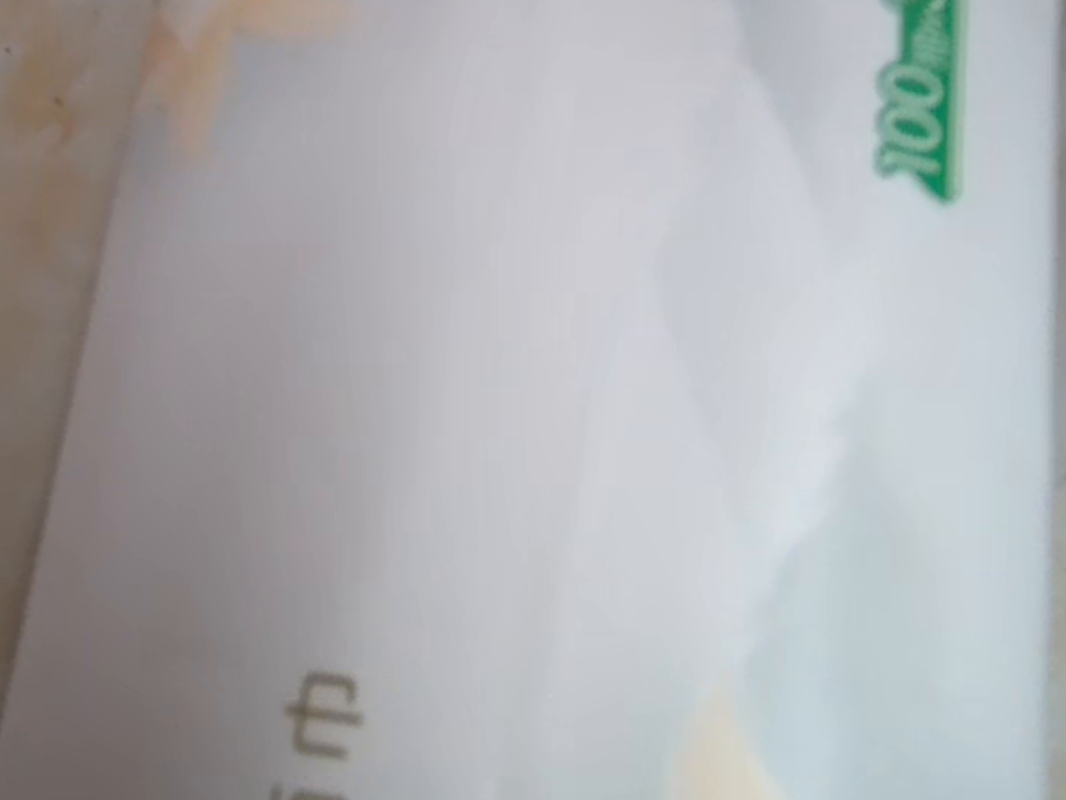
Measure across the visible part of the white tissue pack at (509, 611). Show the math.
Physical size: about 8.2 cm
Edges: (28, 604), (1047, 619)
Size in pixels = sqrt((1047 - 28)^2 + (619 - 604)^2) = 1019 px
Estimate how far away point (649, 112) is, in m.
0.091
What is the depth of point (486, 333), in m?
0.085
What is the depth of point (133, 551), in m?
0.083
